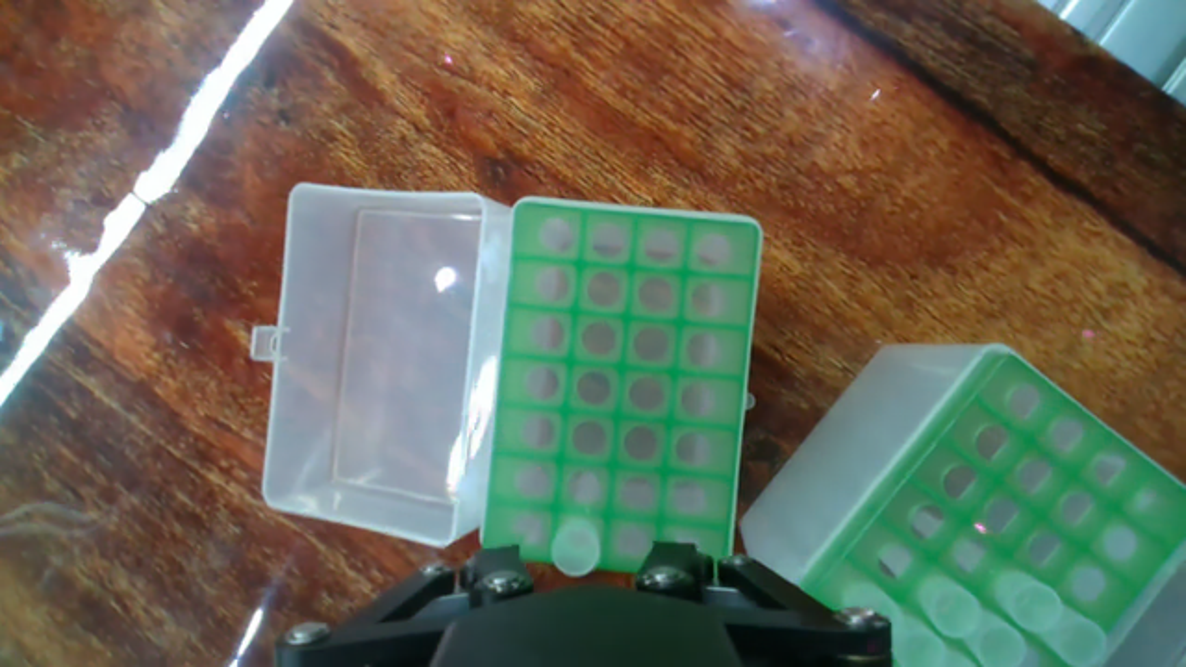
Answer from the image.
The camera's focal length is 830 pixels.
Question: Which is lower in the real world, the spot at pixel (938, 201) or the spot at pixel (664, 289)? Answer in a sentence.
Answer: It's the spot at pixel (938, 201).

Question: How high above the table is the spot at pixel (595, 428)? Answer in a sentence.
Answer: It's 13.3 cm up.

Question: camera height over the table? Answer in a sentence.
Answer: The camera is at 41.4 cm.

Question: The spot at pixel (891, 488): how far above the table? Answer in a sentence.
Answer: It's 13.0 cm up.

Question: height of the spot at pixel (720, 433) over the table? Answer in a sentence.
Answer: Its height is 13.2 cm.

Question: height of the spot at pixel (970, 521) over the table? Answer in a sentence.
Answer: It's 13.3 cm up.

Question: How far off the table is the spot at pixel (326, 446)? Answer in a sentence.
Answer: Its height is 7.0 cm.

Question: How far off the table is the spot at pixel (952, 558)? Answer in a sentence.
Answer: Its height is 13.4 cm.

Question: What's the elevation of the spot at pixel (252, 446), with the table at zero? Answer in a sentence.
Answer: Its height is 0.0 cm.

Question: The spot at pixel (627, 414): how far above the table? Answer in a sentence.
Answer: It's 13.2 cm up.

